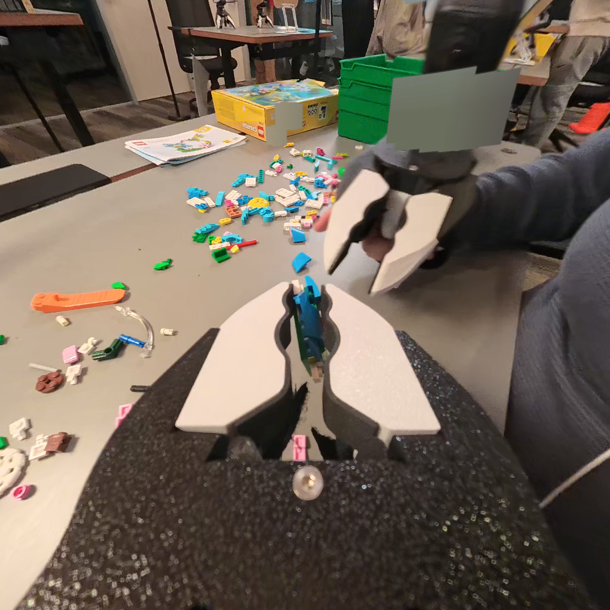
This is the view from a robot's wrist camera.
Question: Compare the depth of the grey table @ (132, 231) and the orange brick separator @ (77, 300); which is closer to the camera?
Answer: the orange brick separator

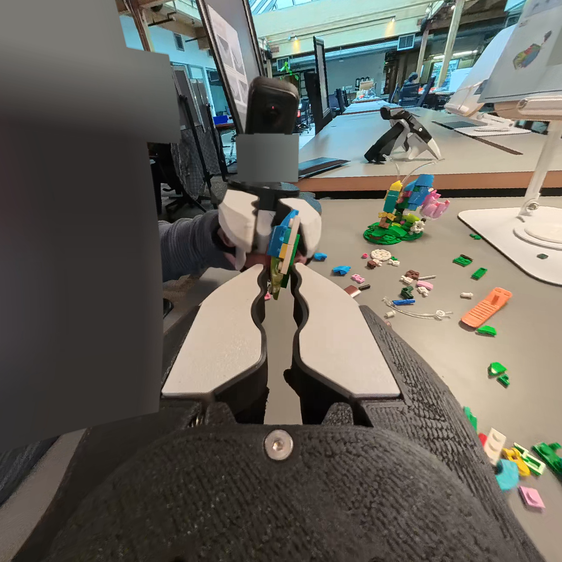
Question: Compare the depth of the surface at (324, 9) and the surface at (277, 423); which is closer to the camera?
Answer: the surface at (277, 423)

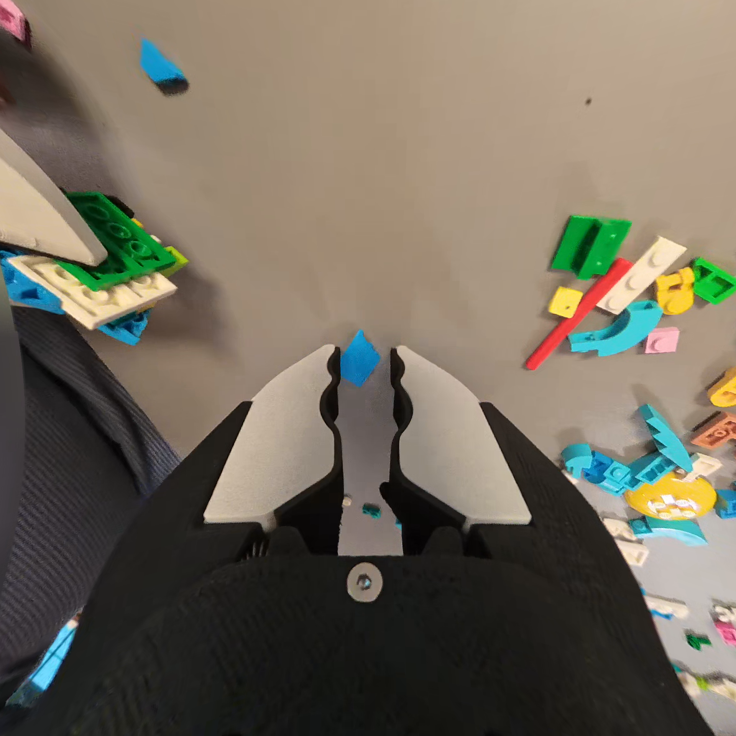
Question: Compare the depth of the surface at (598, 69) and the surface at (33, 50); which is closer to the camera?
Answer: the surface at (598, 69)

